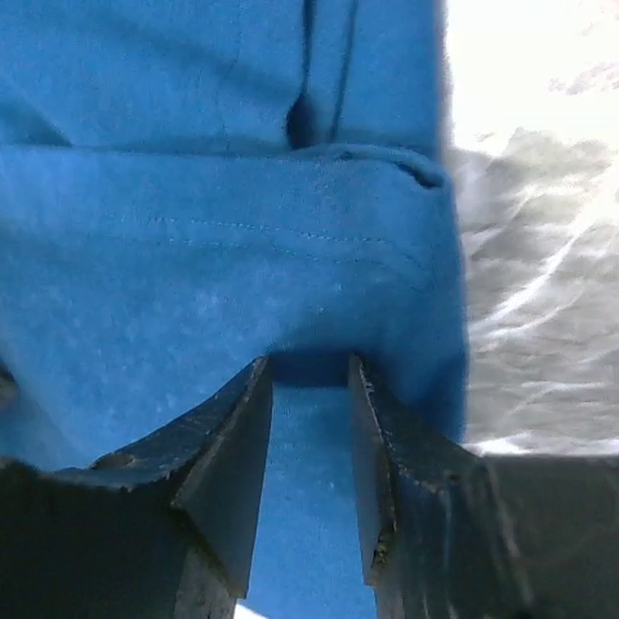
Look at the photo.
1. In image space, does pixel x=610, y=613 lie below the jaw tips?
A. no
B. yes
B.
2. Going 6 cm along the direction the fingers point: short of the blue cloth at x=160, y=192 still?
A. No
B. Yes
A.
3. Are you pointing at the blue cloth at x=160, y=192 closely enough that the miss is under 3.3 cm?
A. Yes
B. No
B.
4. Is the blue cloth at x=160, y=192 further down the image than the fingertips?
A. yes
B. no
B.
